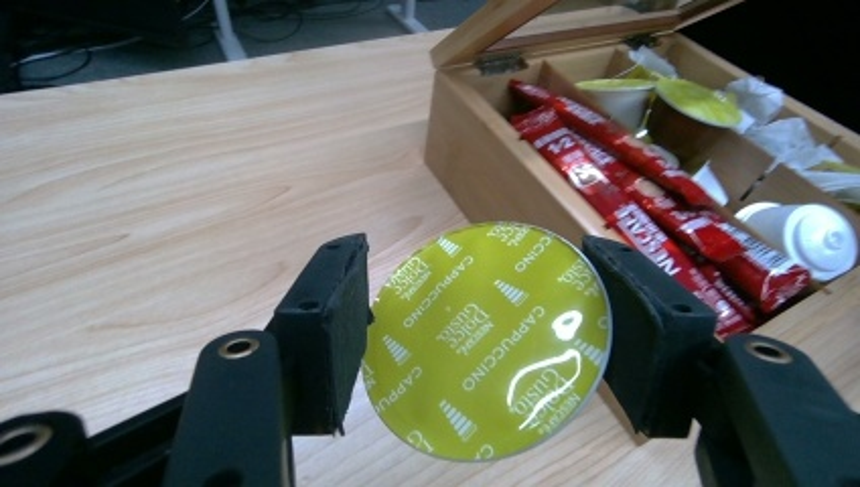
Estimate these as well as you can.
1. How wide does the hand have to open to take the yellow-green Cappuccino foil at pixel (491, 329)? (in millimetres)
Looks like 44 millimetres.
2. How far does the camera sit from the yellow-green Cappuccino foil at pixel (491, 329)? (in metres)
About 0.080 metres from the camera.
